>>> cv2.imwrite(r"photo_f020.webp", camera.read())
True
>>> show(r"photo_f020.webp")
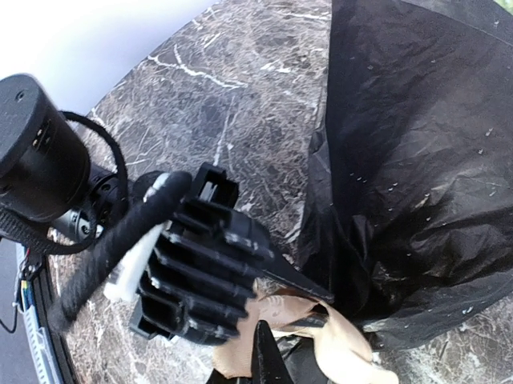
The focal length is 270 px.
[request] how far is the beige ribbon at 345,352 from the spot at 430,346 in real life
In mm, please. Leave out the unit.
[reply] 105
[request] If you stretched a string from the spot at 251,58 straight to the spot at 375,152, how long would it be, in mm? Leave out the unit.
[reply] 284
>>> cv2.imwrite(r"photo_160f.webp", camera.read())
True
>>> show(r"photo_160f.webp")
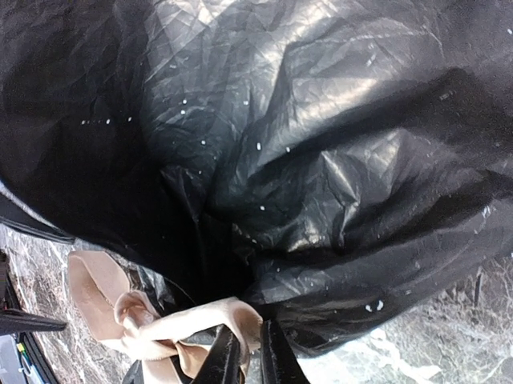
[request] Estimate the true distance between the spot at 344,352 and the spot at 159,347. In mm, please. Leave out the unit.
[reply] 93
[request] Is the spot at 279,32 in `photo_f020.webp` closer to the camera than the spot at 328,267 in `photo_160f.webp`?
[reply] no
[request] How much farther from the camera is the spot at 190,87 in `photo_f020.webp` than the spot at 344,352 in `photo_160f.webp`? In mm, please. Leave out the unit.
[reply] 261
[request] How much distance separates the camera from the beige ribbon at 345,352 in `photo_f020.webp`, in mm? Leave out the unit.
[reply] 124
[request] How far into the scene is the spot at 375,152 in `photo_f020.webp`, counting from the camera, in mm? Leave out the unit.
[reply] 140
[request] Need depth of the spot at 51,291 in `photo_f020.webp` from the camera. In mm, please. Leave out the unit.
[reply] 346
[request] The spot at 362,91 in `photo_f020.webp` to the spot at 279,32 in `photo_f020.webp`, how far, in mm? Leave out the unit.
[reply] 319
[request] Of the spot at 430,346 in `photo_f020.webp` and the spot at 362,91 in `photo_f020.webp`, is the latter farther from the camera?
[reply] no
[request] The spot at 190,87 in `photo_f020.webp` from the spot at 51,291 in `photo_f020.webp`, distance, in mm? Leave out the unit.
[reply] 396
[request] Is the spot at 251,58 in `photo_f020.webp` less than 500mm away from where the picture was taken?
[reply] yes
